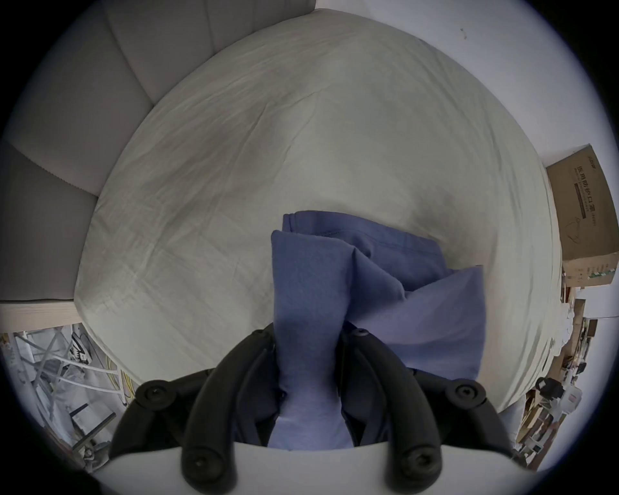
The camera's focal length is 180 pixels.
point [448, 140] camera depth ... 18.7 centimeters
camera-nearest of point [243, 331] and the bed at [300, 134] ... point [243, 331]
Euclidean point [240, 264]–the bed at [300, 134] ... 13.5 centimeters
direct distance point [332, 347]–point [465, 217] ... 21.7 centimeters
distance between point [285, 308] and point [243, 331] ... 7.0 centimeters
